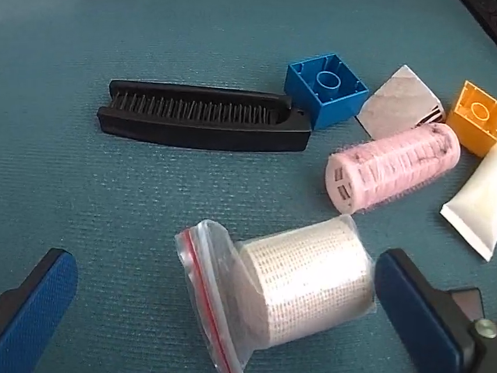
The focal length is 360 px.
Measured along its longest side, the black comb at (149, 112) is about 10.2 cm.
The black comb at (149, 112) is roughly 3.0 cm across.
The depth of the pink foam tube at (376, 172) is 13.8 cm.
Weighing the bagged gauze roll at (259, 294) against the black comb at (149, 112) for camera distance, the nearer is the bagged gauze roll.
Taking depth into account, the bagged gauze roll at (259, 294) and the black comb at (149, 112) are 10.3 cm apart.
